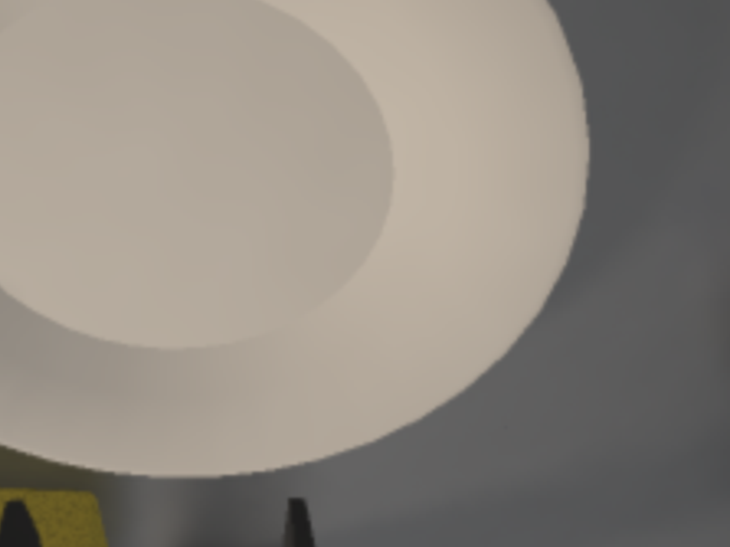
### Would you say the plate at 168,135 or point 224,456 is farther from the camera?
Point 224,456, it's more distant.

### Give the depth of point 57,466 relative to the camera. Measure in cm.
I'd say 25.9 cm.

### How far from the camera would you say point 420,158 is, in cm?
Maybe 18.1 cm.

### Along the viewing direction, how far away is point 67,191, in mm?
I'd say 177 mm.

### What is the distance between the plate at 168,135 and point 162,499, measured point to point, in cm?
Best guess: 15.8 cm.

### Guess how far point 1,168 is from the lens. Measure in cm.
About 17.0 cm from the camera.

